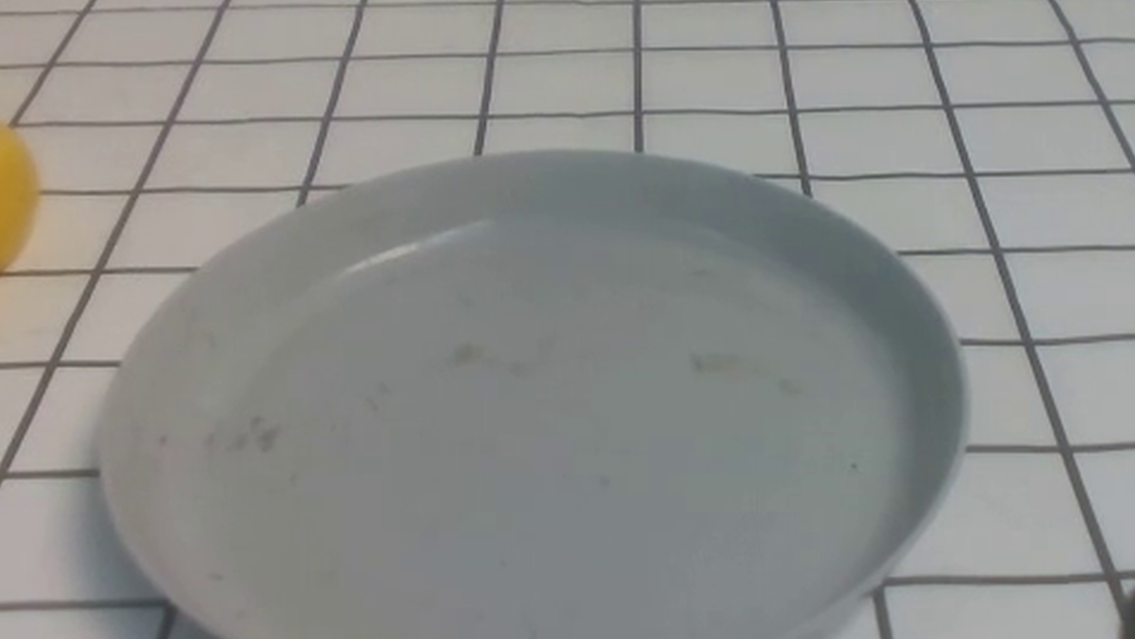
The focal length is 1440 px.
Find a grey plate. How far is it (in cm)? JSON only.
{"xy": [523, 432], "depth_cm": 34.0}
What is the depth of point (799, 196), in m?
0.387
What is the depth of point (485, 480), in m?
0.329
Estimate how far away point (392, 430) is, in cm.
34.1
